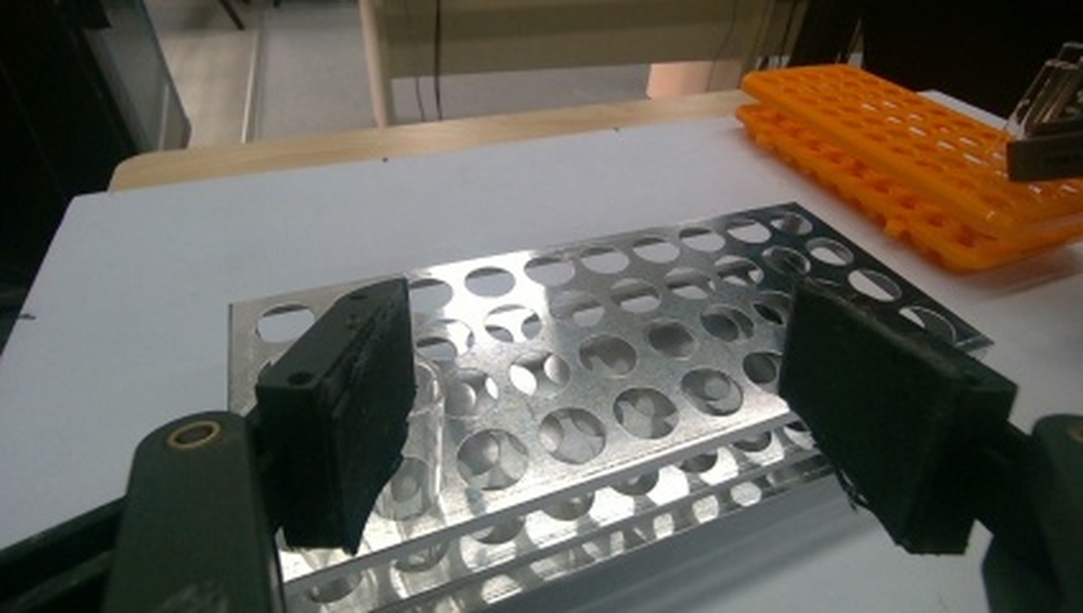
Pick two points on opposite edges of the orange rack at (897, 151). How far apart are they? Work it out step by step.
Real span ≈ 24.5 cm
Opposite edges: (758, 72), (1052, 246)
Apparent span = √((1052 - 758)² + (246 - 72)²) = 342 px
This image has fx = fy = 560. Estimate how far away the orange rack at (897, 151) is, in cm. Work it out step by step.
Depth = focal length · real span / apparent span = 560 · 24.5 / 342 = 40.1 cm
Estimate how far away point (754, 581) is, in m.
0.198
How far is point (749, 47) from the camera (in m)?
1.641
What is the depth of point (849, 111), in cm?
42.3
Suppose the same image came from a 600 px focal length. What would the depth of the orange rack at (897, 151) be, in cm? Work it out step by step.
Depth = focal length · real span / apparent span = 600 · 24.5 / 342 = 43.0 cm
